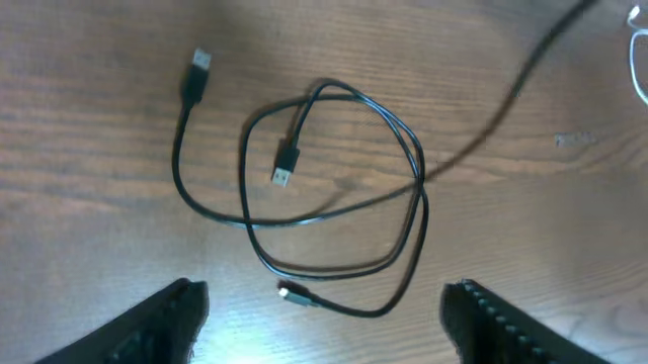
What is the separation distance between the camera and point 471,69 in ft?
1.207

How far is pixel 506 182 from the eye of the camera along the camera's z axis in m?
0.374

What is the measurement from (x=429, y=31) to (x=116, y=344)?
37.9 centimetres

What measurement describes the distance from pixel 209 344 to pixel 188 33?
24.0cm

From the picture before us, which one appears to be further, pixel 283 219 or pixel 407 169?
pixel 407 169

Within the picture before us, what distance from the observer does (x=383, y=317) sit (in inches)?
11.86

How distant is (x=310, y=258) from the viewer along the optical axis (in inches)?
11.02

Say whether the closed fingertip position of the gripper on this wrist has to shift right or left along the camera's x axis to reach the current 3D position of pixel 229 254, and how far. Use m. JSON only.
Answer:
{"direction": "left", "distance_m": 0.075}

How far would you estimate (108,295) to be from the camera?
22.3 cm

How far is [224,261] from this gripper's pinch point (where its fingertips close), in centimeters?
17.8

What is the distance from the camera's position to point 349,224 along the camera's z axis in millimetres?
296

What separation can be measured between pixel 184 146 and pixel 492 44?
360 millimetres

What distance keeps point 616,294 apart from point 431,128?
14.18 inches

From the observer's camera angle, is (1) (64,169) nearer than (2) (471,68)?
Yes

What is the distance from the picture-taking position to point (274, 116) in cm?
27.8

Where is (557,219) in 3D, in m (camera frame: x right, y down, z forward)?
(0.285, 0.046, 0.402)

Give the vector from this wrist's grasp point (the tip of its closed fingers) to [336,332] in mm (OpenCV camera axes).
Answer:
(9, 96, 187)

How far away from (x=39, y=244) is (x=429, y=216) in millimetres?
313

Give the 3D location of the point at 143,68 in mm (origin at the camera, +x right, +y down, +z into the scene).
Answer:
(-136, -85, 243)

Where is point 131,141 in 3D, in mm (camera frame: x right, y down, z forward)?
(-141, -30, 236)

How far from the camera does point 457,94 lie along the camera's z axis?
357 millimetres

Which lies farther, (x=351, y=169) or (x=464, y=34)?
(x=464, y=34)

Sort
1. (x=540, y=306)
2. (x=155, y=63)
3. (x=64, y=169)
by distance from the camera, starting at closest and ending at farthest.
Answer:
(x=64, y=169) → (x=155, y=63) → (x=540, y=306)

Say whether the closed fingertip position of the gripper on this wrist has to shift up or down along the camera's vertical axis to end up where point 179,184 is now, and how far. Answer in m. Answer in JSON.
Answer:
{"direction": "up", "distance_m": 0.032}

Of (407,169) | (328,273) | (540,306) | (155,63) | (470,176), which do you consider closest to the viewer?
(155,63)

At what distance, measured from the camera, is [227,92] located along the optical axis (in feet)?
0.869

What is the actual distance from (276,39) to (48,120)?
0.178 meters
